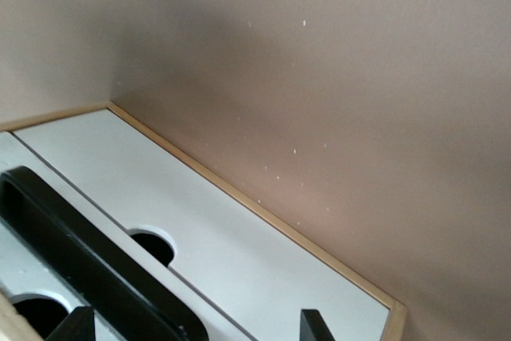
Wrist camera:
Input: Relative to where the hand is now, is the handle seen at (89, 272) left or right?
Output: Left
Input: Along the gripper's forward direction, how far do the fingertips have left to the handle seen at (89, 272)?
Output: 5.1 centimeters
